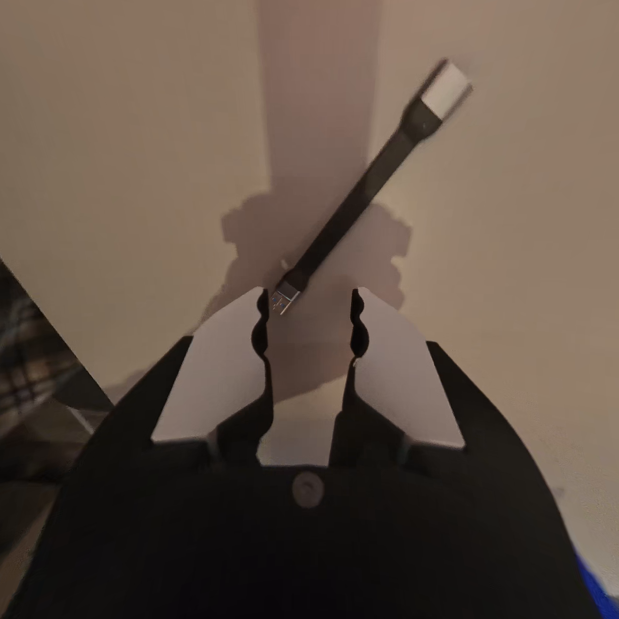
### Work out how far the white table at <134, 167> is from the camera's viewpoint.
14.0 cm

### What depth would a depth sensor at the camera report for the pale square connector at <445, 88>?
10.7 cm

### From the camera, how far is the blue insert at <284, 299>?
16.8 cm

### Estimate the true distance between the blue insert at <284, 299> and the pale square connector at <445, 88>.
12.6 cm

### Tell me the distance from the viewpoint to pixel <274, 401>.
22.5 cm

